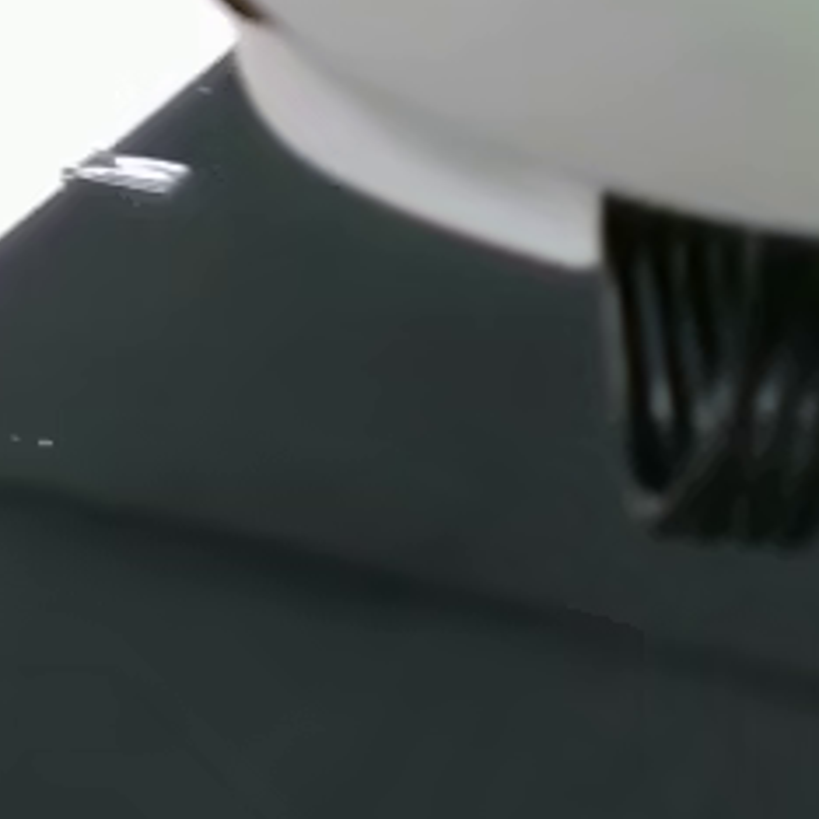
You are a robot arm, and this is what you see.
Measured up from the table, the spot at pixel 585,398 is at 0.00 m.
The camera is 0.39 m above the table.
